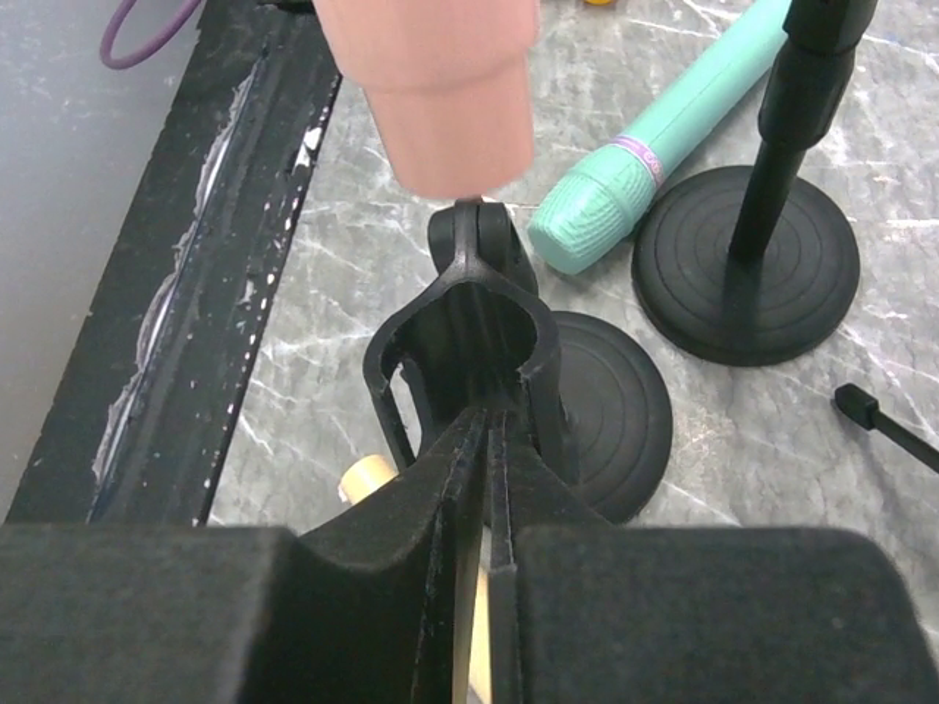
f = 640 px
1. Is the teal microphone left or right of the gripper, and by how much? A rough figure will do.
Right: 47 millimetres
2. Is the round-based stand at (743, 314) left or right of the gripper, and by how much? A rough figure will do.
Right: 117 millimetres
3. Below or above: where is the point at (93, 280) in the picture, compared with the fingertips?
Above
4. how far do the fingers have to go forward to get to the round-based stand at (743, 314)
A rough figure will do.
About 128 millimetres
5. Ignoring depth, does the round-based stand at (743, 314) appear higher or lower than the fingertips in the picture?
Higher
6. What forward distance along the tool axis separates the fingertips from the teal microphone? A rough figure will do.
About 171 millimetres
